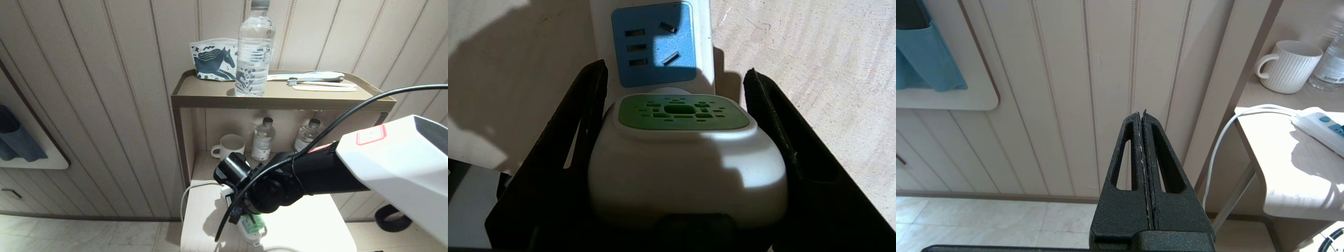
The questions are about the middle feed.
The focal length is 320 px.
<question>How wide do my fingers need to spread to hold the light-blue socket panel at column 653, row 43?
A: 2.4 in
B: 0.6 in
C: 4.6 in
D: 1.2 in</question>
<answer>D</answer>
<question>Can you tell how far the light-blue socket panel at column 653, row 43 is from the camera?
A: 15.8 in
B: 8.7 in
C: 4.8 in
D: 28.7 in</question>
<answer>C</answer>
